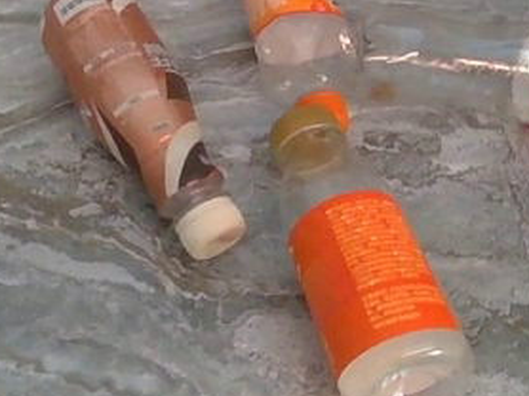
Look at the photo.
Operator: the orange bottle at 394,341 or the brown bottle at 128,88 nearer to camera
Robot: the orange bottle
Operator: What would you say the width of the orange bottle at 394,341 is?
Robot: 54 mm
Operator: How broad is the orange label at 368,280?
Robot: 55 mm
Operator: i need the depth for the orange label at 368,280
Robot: 314 mm
